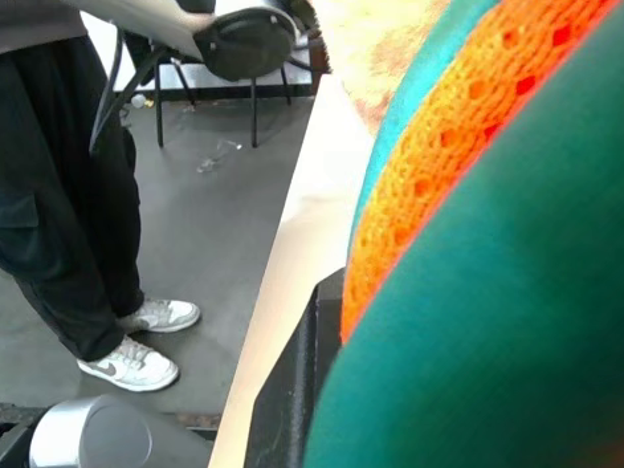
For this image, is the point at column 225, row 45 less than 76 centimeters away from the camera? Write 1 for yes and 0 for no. 1
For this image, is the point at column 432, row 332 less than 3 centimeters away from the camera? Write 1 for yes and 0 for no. 0
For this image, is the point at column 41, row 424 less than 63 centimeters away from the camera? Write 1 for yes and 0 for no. 1
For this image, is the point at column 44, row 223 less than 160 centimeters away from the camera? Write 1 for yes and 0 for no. 1
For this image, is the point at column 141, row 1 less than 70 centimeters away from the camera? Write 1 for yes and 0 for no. 1
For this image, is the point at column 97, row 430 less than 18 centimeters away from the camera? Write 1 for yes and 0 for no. 0
